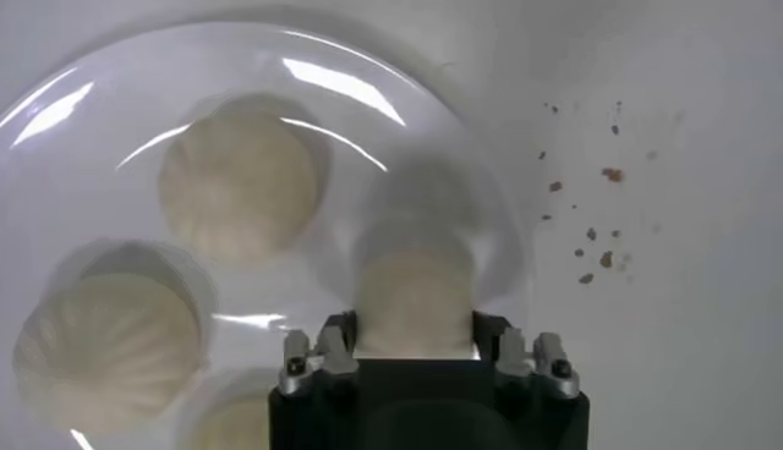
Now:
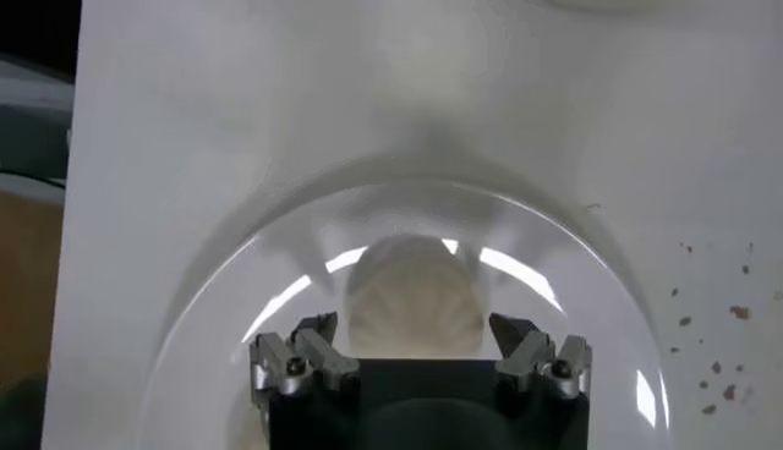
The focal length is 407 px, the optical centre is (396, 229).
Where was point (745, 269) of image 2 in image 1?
[615, 130]
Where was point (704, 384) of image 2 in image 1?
[579, 252]
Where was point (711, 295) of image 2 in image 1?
[581, 158]
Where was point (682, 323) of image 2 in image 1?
[552, 189]
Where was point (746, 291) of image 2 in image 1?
[618, 152]
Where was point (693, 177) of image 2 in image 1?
[552, 33]
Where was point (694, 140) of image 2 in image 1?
out of view
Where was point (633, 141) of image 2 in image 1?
out of view
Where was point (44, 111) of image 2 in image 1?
out of view
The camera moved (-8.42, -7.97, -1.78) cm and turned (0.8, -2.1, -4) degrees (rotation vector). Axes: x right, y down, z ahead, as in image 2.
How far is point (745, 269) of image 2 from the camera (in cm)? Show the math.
Same point in image 1: (615, 130)
Lens distortion: small
Without the rotation = (615, 130) rotated by (-0.8, 2.1, 4) degrees = (640, 150)
Disparity in y = 150 - 269 = -119 px
Pixels from centre = 150 - 229 = -79 px
Depth = (focal length * move down - pixels from centre * move ahead) / disparity = (407 * (-7.97) - (-79) * (-1.78)) / (-119) = (-3243.79 - 140.62) / (-119) = -3384.41 / (-119) = 28.4 cm
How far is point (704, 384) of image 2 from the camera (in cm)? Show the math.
Same point in image 1: (579, 252)
Lens distortion: small
Without the rotation = (579, 252) rotated by (-0.8, 2.1, 4) degrees = (595, 272)
Disparity in y = 272 - 384 = -112 px
Pixels from centre = 272 - 229 = 43 px
Depth = (focal length * move down - pixels from centre * move ahead) / disparity = (407 * (-7.97) - 43 * (-1.78)) / (-112) = (-3243.79 - (-76.54)) / (-112) = -3167.25 / (-112) = 28.3 cm
